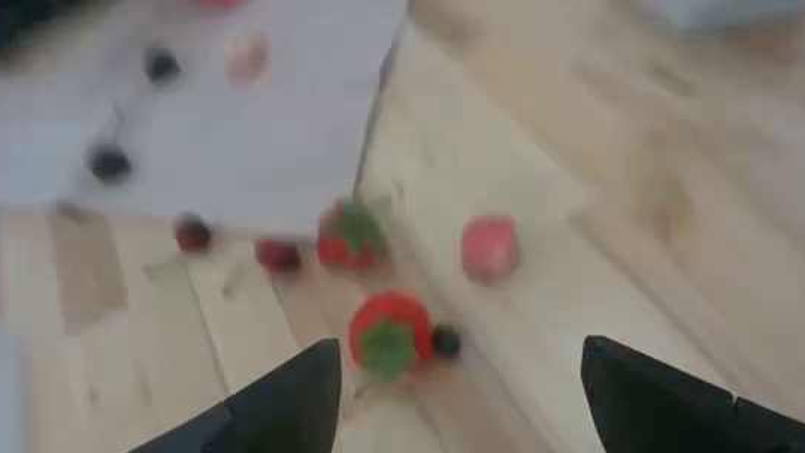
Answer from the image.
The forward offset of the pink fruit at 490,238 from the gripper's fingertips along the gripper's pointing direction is 132 millimetres.
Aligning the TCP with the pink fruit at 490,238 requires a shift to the right.
